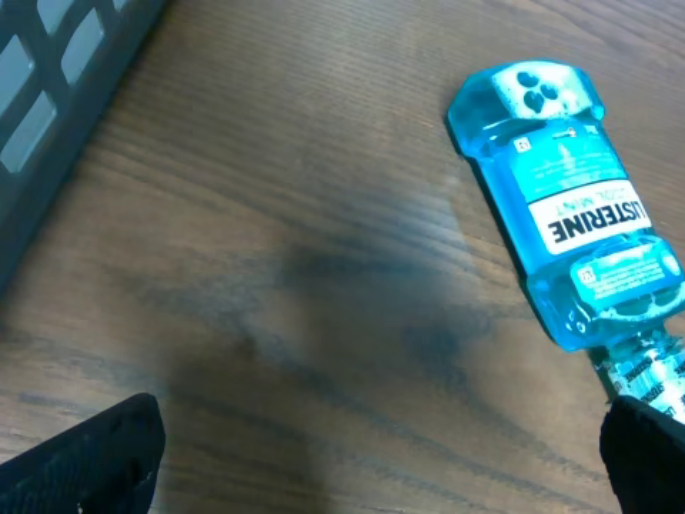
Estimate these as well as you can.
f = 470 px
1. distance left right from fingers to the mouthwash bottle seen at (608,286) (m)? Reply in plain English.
To be in line with the mouthwash bottle seen at (608,286), the fingertips should slide 0.094 m to the right.
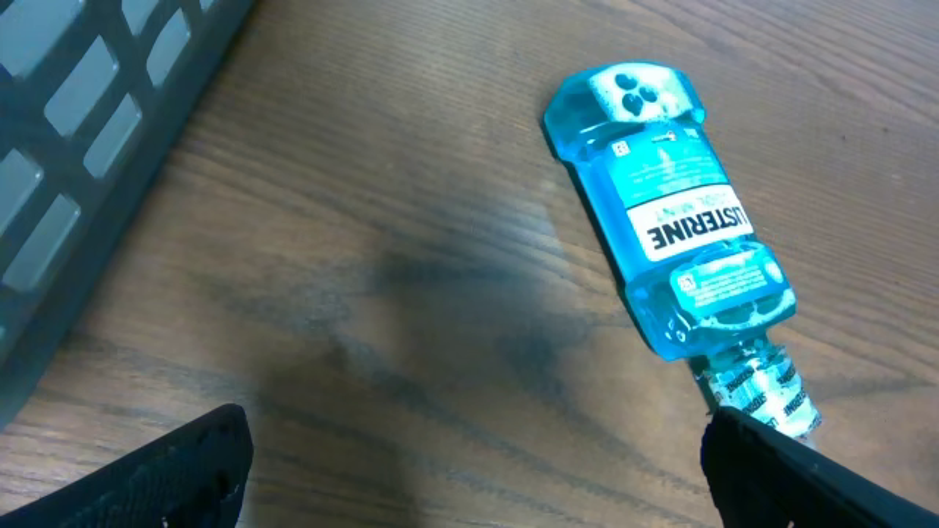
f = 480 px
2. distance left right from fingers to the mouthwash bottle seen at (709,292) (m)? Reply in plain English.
To be in line with the mouthwash bottle seen at (709,292), the fingertips should slide 0.094 m to the right.
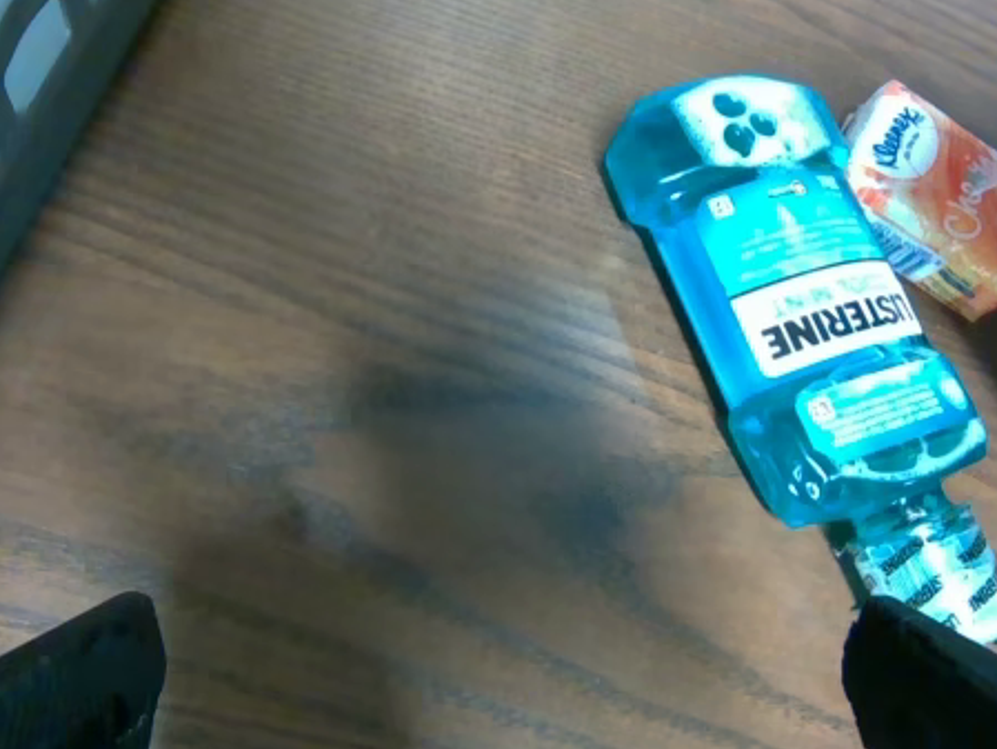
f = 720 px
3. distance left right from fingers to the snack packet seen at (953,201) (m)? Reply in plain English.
To be in line with the snack packet seen at (953,201), the fingertips should slide 0.151 m to the right.
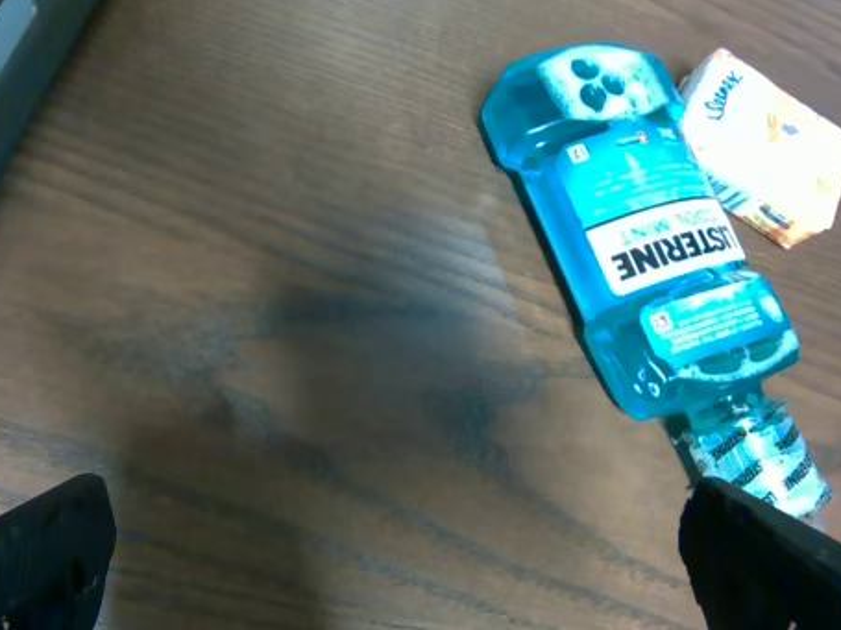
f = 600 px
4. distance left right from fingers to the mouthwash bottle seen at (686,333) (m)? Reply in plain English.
To be in line with the mouthwash bottle seen at (686,333), the fingertips should slide 0.092 m to the right.
